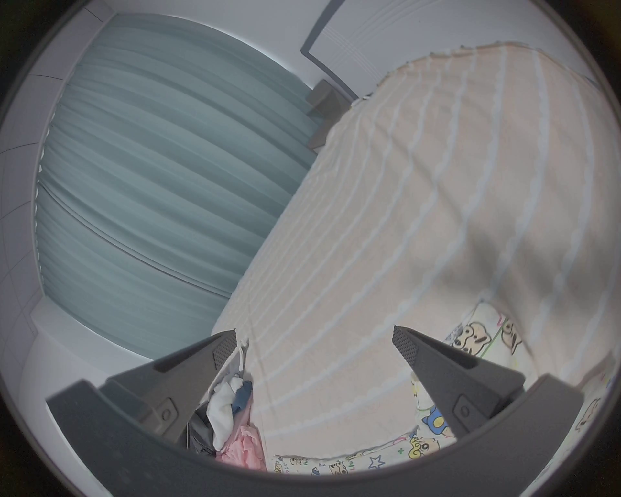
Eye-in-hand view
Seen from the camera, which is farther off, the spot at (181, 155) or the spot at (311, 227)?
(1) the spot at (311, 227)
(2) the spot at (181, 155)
2
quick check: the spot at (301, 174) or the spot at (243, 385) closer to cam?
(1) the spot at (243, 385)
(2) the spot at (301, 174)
1
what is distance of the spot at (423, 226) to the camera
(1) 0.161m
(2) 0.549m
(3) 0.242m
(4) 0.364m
3
